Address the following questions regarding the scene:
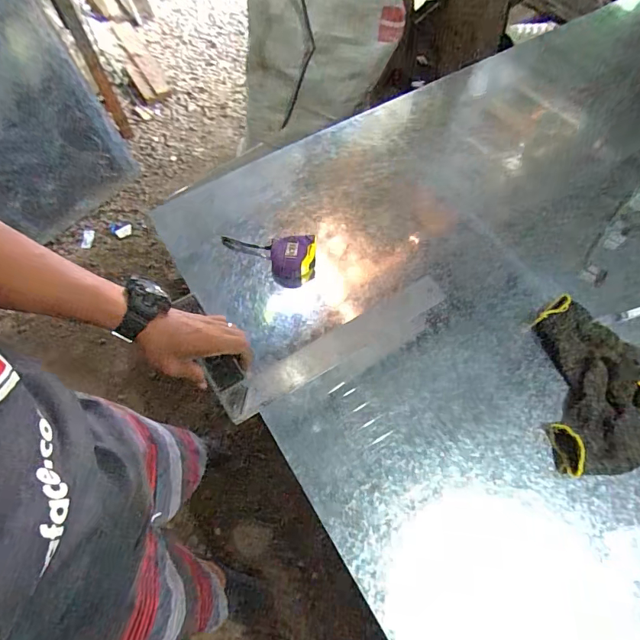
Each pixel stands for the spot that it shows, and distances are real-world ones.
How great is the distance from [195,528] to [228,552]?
12.1 centimetres

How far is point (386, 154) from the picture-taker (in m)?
0.826

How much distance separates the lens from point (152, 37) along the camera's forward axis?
202.6 cm

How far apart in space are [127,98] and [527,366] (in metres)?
1.909

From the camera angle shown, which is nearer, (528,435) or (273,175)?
(528,435)

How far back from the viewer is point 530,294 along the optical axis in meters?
0.693

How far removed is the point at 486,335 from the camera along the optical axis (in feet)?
2.182

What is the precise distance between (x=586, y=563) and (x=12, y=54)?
186.9 centimetres

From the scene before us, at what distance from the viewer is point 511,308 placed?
69.1 centimetres

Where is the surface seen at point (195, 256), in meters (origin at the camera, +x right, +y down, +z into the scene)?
(-0.212, -0.106, 0.715)

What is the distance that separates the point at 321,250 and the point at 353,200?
116 mm

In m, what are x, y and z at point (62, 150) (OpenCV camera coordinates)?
(-0.945, -0.619, 1.519)

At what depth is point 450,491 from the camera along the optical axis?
0.554m

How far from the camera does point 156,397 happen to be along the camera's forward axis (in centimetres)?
138.6

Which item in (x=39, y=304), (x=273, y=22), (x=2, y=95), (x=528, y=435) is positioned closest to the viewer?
(x=39, y=304)

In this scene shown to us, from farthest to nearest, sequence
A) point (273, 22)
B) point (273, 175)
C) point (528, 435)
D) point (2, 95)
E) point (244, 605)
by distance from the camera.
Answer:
1. point (2, 95)
2. point (244, 605)
3. point (273, 22)
4. point (273, 175)
5. point (528, 435)

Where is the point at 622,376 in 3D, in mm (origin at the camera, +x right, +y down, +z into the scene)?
(408, 79, 614)

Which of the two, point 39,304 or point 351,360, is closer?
point 39,304

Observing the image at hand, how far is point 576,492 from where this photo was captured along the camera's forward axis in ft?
1.849

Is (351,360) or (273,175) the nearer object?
(351,360)

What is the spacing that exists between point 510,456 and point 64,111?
169.6 centimetres

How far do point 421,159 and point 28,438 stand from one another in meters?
0.756

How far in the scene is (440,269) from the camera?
704 mm
